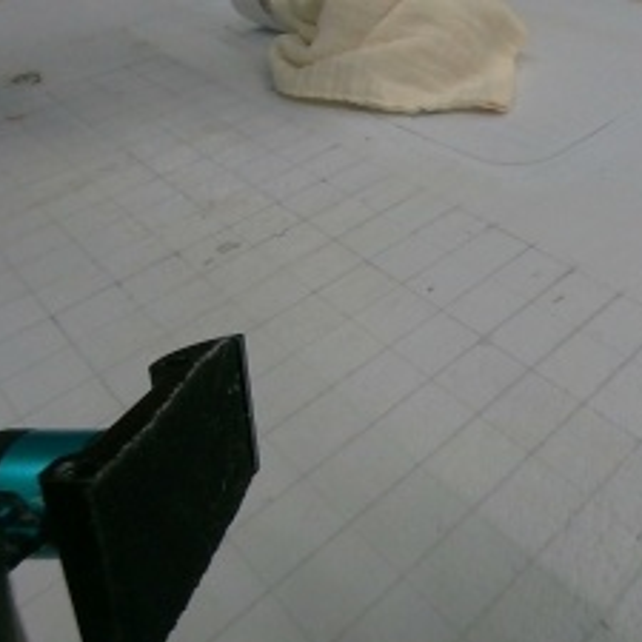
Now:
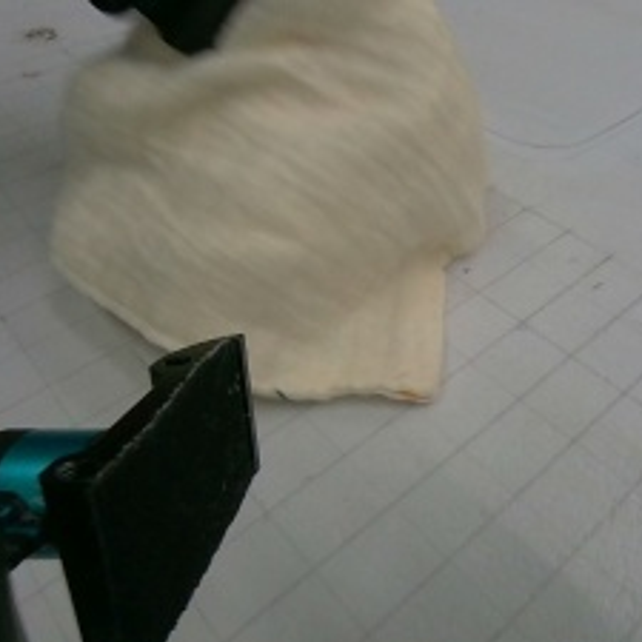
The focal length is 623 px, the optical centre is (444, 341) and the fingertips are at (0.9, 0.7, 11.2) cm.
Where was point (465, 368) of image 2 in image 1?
[425, 385]
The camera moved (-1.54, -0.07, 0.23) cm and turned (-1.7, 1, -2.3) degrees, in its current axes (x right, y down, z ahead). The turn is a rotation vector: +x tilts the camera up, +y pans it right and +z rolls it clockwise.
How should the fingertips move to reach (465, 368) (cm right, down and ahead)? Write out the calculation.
Same point in image 1: (425, 385)
Lens distortion: small
With the camera's turn undone = (425, 385) rotated by (1.7, -1, 2.3) degrees = (413, 365)
Shift in x = 413 - 465 = -52 px
Pixels from centre = 413 - 444 = -31 px
Depth = (focal length * move right - pixels from centre * move ahead) / shift = (623 * (-1.54) - (-31) * 0.23) / (-52) = (-959.42 - (-7.13)) / (-52) = -952.29 / (-52) = 18.3 cm
Right of the camera = (x - centre x) * depth / focal length = (465 - 444) * 18.3 / 623 = 0.6 cm
Down from the camera = (y - centre y) * depth / focal length = (368 - 341) * 18.3 / 623 = 0.8 cm
From the fingertips = (right, down, depth) - fingertips = (0.6, 0.8, 18.3) - (0.9, 0.7, 11.2) = (-0.3, 0.1, 7.1) cm
If I closed now, would that point be between the fingertips? no
